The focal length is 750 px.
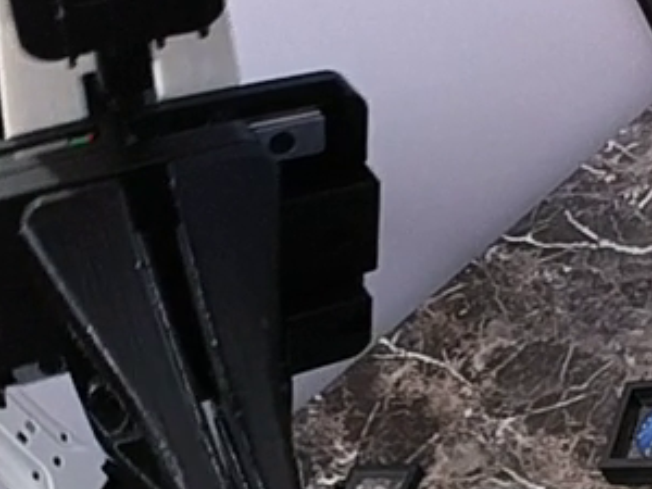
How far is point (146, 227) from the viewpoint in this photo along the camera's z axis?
0.129 m

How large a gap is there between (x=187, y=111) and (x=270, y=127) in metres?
0.018

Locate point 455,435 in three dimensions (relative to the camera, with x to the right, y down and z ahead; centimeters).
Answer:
(9.6, 14.3, 53.7)

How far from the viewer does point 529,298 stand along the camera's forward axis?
619mm

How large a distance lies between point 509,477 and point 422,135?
0.387 meters

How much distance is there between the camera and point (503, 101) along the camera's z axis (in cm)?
77.0

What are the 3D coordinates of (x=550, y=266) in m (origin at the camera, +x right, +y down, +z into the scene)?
(0.200, 0.018, 0.641)

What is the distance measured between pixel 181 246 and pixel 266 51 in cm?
59.7

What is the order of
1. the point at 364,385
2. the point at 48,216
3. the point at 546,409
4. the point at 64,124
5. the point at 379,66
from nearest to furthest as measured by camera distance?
the point at 48,216 < the point at 64,124 < the point at 546,409 < the point at 364,385 < the point at 379,66

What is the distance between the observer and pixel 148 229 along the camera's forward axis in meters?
0.129

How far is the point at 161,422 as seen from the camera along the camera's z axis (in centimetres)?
10.6

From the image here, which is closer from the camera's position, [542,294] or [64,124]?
[64,124]

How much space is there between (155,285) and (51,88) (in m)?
0.055

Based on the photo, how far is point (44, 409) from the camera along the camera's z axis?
47.1cm

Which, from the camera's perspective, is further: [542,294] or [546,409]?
[542,294]

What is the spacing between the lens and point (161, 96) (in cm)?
15.5

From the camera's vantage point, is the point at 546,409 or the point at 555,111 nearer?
the point at 546,409

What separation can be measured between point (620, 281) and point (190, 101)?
1.591 ft

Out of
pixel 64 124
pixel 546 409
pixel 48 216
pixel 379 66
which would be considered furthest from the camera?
pixel 379 66

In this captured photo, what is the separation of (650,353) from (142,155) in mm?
437

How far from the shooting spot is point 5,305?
0.142 metres

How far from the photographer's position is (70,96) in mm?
147

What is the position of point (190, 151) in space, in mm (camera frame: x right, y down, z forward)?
(-25, -17, 135)
